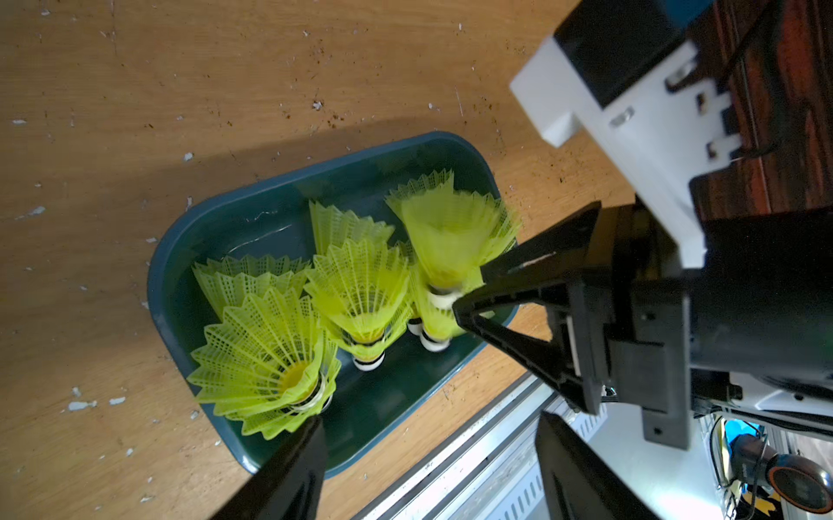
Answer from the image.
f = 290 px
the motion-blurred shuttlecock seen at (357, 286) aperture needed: 2.4 inches
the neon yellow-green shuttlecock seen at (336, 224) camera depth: 7.9 inches
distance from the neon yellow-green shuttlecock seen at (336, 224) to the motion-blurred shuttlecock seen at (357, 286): 1.7 inches
